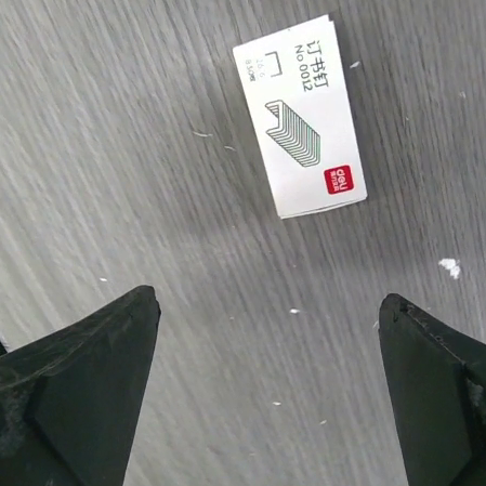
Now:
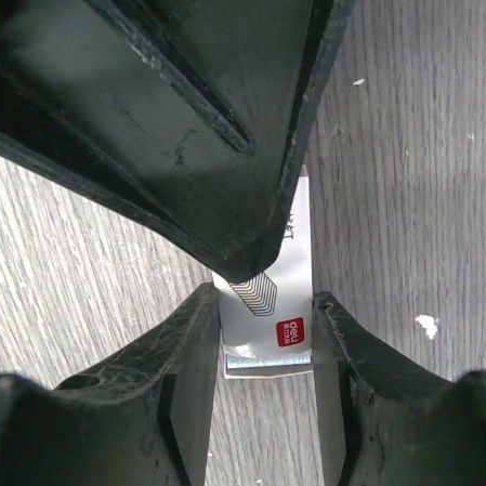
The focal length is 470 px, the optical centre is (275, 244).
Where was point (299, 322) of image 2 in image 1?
moved
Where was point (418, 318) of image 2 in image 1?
[441, 262]
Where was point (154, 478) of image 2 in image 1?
on the gripper
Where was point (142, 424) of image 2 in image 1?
on the gripper
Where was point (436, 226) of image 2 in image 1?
[444, 178]
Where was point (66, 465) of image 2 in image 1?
on the gripper
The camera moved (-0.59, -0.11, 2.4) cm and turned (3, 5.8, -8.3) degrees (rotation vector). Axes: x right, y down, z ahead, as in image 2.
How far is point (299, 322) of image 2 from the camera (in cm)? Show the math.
In image 1: it moved, so can't triangulate
Depth ≈ 13.9 cm
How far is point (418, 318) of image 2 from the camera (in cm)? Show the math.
In image 1: (441, 262)
Lens distortion: small
With the camera's turn undone = (441, 262) rotated by (-3, -5.8, 8.3) degrees = (384, 306)
Shift in x = 384 - 418 = -34 px
Pixels from centre = 384 - 275 = 109 px
Depth = (focal length · move right - pixels from centre · move ahead) / shift = (470 · (-0.59) - 109 · 2.4) / (-34) = (-277.3 - 261.6) / (-34) = -538.9 / (-34) = 15.8 cm
